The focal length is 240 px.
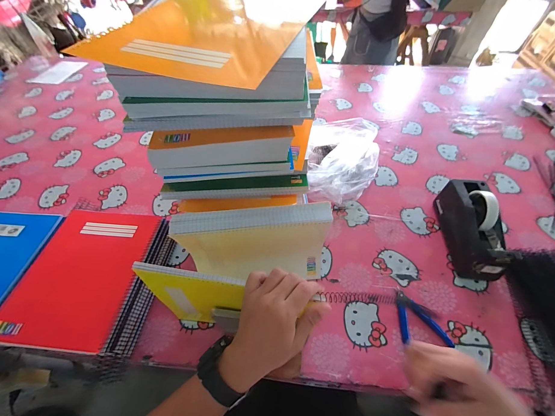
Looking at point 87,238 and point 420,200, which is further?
point 420,200

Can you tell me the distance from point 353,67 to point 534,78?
0.756 m

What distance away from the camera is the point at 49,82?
1.052 m

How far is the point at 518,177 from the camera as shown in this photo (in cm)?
66.6

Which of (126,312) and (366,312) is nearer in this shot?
(126,312)

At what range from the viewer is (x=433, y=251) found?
1.761ft

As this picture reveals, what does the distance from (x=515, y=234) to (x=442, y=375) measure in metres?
0.501

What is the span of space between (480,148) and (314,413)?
0.882 m

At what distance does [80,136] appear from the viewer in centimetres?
80.8

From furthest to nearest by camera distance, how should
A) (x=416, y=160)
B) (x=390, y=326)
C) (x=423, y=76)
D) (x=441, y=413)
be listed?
(x=423, y=76) > (x=416, y=160) > (x=390, y=326) > (x=441, y=413)

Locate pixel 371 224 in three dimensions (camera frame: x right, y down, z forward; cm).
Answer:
(22.9, 4.0, 58.1)

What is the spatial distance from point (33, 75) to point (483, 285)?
182.9 cm

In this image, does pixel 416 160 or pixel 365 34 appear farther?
pixel 365 34

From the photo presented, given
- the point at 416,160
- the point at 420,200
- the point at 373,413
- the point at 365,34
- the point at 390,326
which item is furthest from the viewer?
the point at 365,34

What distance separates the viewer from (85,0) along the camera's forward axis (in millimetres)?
1492

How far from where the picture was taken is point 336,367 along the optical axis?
1.346 ft

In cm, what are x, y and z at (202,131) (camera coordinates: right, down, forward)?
(-10.7, -10.9, 34.0)

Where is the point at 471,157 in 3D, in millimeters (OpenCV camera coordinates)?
(584, -151, 717)

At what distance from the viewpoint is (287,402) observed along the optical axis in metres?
0.567

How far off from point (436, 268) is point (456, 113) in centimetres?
64.5

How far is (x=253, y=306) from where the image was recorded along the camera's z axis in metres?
0.271

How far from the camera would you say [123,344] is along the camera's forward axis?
15.80 inches

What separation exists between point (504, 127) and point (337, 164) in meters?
0.663
